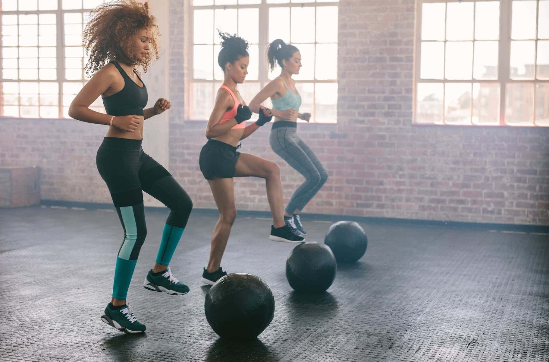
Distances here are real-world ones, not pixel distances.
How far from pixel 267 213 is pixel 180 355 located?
5.47m

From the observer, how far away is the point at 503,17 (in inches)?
291

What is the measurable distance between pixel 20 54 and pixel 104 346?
751cm

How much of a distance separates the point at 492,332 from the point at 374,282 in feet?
4.25

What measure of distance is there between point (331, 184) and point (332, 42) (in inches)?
71.9

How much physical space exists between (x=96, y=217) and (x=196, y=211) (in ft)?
4.38

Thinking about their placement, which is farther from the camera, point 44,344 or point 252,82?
point 252,82

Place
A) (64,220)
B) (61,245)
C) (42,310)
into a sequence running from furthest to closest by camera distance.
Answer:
(64,220) > (61,245) > (42,310)

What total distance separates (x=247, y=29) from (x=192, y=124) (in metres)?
1.48

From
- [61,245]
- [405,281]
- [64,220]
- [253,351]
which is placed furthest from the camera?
[64,220]

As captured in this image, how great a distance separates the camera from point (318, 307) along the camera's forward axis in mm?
3816

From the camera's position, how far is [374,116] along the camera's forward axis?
7828mm

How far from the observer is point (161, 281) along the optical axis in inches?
143

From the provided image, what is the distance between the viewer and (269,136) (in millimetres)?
5914

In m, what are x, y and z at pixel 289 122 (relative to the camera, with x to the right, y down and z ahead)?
(0.14, -0.54, 5.82)

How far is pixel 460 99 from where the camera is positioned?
762 cm

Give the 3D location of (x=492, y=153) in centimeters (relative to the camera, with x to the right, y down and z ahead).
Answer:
(260, -33, 744)

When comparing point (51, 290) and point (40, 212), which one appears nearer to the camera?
point (51, 290)

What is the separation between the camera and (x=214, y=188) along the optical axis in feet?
13.7

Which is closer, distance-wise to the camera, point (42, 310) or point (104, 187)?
point (42, 310)

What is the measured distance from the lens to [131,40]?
3209 millimetres

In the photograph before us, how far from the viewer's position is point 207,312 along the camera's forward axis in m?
3.16

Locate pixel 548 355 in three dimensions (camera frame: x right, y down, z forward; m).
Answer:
(1.28, 0.82, 2.93)
